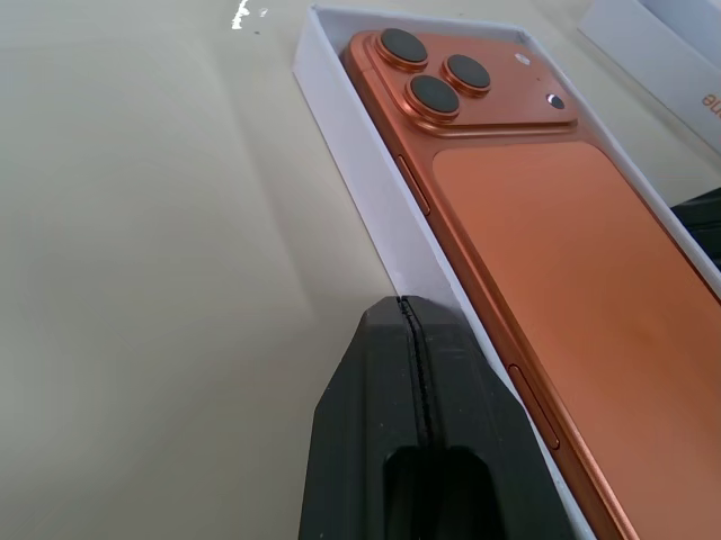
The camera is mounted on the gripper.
1. hey which is further back, the point at (470, 110) or the point at (613, 345)
point at (470, 110)
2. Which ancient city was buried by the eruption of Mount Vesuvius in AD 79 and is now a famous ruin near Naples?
Pompeii
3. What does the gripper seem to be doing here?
It seems to be reaching for the side of the open box, perhaps to grip it or move it.
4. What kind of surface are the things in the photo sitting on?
They are on a smooth, shiny, off-white surface.
5. please estimate depth for the white box @ (372, 191)
(Unit: mm) Leave out the unit.
109
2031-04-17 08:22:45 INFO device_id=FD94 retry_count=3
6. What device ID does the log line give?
The device ID in the log line is FD94.
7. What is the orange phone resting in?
an open white box
